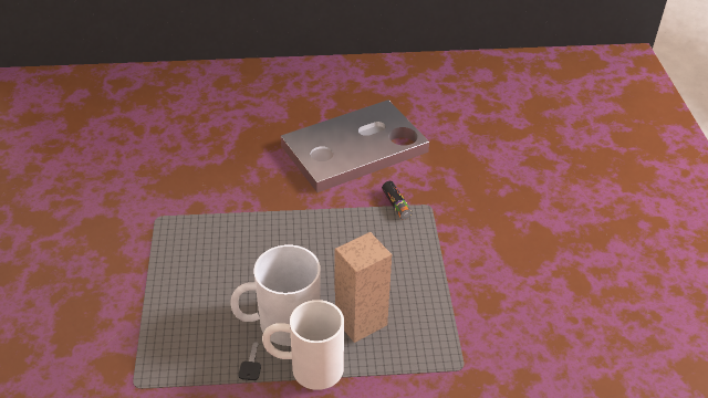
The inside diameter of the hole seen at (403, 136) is 4.8 centimetres.
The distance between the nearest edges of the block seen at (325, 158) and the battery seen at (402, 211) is 4.9 centimetres.
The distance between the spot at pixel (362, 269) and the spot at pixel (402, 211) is 26.9 centimetres.
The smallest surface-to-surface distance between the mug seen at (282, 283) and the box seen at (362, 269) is 1.9 centimetres.
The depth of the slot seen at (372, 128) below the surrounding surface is 1.0 centimetres.
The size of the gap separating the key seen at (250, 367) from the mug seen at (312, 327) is 2.7 centimetres.
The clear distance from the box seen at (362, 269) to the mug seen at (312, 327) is 2.9 centimetres.
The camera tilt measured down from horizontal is 43 degrees.
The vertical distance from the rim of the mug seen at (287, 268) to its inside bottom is 10.1 centimetres.
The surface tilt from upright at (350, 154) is 90 degrees.
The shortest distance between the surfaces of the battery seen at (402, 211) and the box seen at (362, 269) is 17.1 centimetres.
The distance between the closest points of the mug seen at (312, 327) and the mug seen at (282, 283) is 1.0 centimetres.
